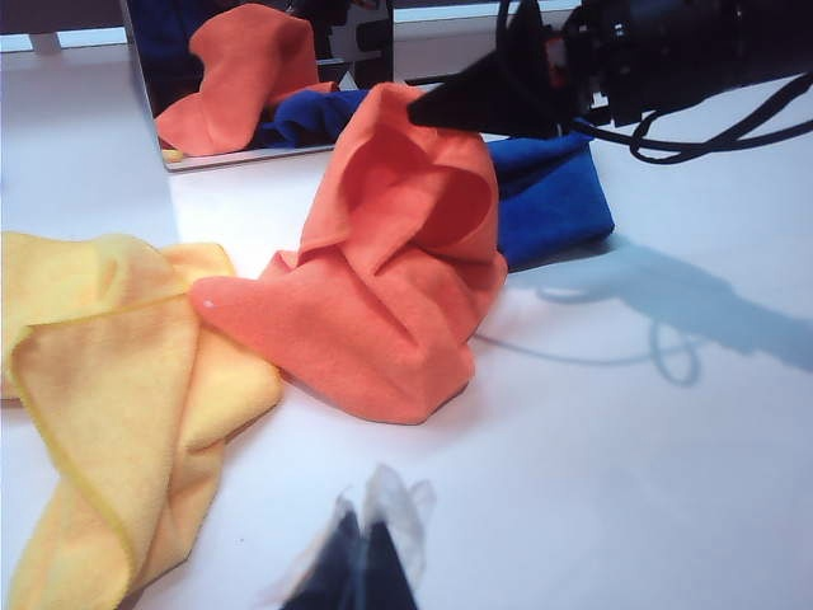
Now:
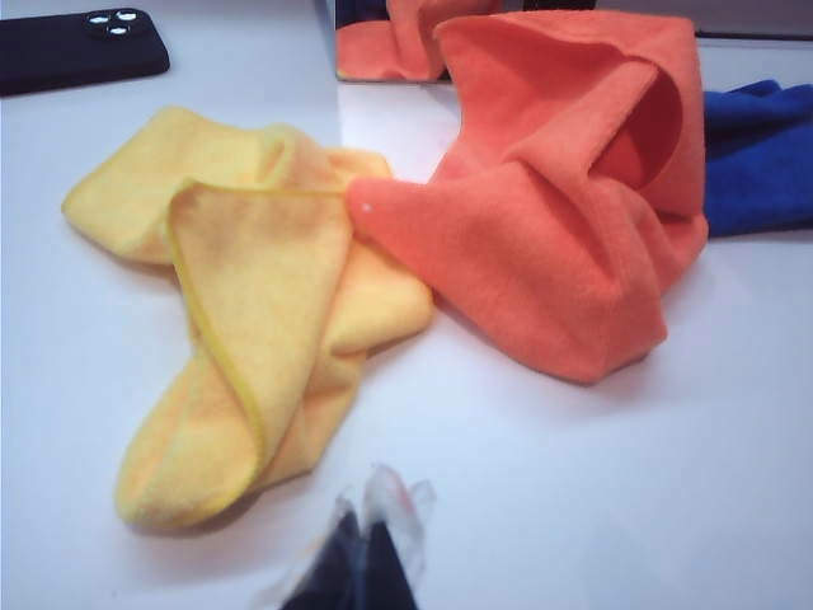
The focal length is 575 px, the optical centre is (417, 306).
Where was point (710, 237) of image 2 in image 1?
[511, 267]
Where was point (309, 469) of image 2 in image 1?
[184, 558]
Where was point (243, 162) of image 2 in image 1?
[82, 275]
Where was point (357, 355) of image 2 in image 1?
[215, 445]
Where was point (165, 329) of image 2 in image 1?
[31, 457]
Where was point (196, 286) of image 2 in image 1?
[49, 423]
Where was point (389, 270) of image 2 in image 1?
[237, 356]
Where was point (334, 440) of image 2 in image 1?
[204, 526]
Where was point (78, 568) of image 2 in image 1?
out of view
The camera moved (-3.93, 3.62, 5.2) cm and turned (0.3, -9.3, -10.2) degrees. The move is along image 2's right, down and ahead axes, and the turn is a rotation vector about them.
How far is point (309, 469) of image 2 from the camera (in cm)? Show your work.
Same point in image 1: (184, 558)
Lens distortion: small
Corrected for the turn = (184, 558) rotated by (-0.3, 9.3, 10.2) degrees = (248, 513)
Disparity in x = 248 - 309 = -61 px
Pixels from centre = 248 - 417 = -169 px
Depth = (focal length × move right - pixels from centre × move ahead) / disparity = (575 × (-3.93) - (-169) × 5.2) / (-61) = (-2259.75 - (-878.8)) / (-61) = -1380.95 / (-61) = 22.6 cm
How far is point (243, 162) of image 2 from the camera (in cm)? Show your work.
Same point in image 1: (82, 275)
Lens distortion: small
Corrected for the turn = (82, 275) rotated by (-0.3, 9.3, 10.2) degrees = (206, 234)
Disparity in y = 234 - 162 = 72 px
Pixels from centre = 234 - 306 = -72 px
Depth = (focal length × move down - pixels from centre × move ahead) / disparity = (575 × 3.62 - (-72) × 5.2) / 72 = (2081.5 - (-374.4)) / 72 = 2455.9 / 72 = 34.1 cm
